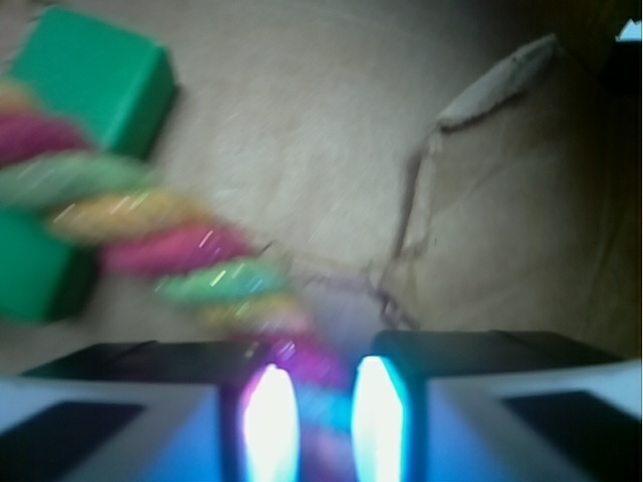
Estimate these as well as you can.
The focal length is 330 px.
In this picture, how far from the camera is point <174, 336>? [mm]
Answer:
Around 73 mm.
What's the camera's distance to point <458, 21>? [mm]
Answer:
Looks like 81 mm.
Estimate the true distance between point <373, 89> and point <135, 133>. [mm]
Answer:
Roughly 56 mm.
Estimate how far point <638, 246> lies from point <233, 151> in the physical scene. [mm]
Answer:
105 mm or so.
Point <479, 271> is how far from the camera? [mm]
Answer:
The depth is 78 mm.
